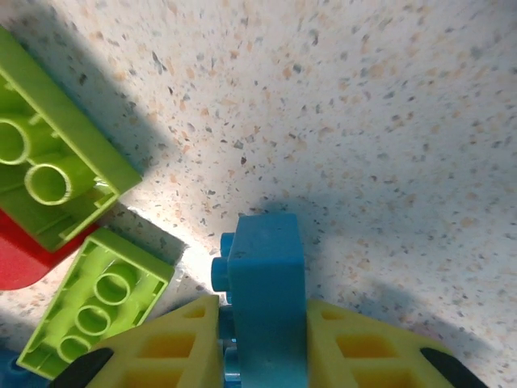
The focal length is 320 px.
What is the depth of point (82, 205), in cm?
11.0
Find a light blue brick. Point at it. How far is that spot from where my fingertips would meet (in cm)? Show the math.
Where the fingertips would meet: at (264, 314), depth ≈ 9.3 cm
Light blue brick: at (264, 276), depth ≈ 7.5 cm
Ahead = object depth − fingertip depth = 7.5 − 9.3 = -1.8 cm
Right of the fingertips ≈ 0.0 cm
Down from the fingertips ≈ -1.6 cm
Straight-line distance = √(ahead² + right² + down²) = √((-1.8)² + 0.0² + (-1.6)²) = 2.4 cm
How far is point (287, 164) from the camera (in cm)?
11.2
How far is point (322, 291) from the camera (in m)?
0.126
